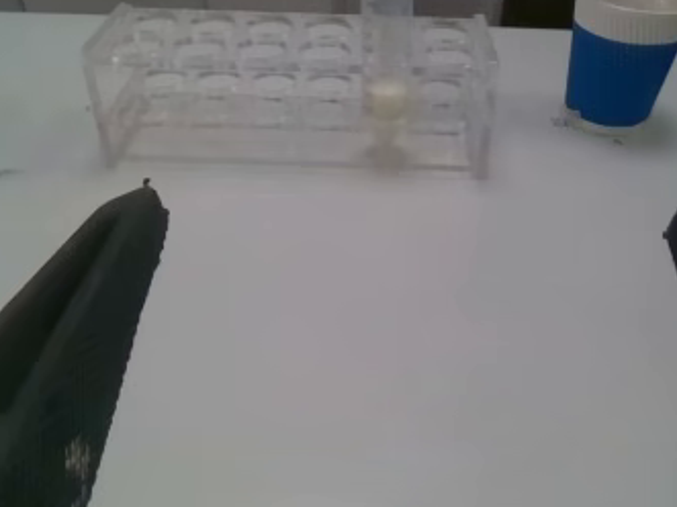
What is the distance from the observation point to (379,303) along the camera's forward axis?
327 millimetres

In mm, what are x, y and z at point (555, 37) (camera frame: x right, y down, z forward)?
(190, -188, 570)

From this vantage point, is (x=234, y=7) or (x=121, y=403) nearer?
(x=121, y=403)

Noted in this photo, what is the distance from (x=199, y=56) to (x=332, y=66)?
80mm

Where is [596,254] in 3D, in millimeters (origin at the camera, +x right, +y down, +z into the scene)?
(139, 1, 353)

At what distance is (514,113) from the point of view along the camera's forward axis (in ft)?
1.549

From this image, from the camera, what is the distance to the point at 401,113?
1.288ft

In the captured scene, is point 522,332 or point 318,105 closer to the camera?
point 522,332

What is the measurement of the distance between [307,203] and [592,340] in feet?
0.567

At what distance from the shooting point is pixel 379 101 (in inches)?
15.14

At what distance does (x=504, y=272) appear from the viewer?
1.127 ft

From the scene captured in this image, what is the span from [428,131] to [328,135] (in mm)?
64

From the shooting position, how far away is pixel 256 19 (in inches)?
16.63

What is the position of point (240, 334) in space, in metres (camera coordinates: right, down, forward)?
(-0.045, 0.038, 0.312)

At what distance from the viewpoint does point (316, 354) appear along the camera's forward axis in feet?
0.992

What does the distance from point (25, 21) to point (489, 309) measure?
49.1cm

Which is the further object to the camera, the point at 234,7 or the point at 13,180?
the point at 234,7

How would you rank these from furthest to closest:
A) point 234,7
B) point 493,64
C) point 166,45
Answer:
point 234,7 → point 166,45 → point 493,64

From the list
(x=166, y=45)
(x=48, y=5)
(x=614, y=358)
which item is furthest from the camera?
(x=48, y=5)

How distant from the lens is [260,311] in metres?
0.322

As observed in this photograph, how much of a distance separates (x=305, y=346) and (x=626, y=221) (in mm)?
202

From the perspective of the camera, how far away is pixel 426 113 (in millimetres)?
400

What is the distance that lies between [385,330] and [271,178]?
13.7 cm
